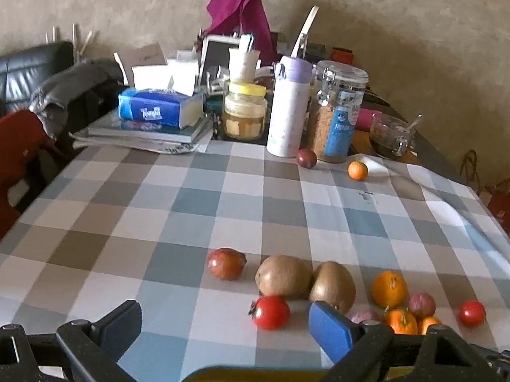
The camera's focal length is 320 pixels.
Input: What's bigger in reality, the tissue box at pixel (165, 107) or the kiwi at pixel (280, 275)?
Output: The tissue box
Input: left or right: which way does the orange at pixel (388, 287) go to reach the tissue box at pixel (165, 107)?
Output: Left
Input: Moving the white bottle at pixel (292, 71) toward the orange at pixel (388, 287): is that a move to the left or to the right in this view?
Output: Right
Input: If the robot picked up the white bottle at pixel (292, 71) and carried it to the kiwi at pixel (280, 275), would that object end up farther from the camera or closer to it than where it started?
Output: Closer
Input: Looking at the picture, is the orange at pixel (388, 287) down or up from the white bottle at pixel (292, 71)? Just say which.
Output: Down
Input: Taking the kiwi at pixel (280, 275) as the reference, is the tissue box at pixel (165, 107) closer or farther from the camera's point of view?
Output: Farther
